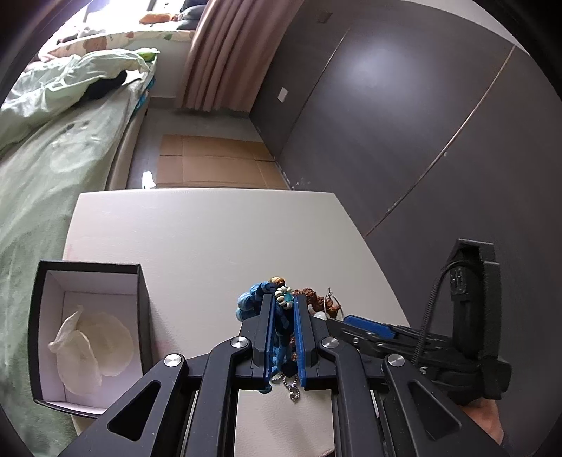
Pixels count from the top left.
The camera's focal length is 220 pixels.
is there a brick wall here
no

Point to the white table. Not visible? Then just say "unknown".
(210,239)

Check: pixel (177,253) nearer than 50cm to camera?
yes

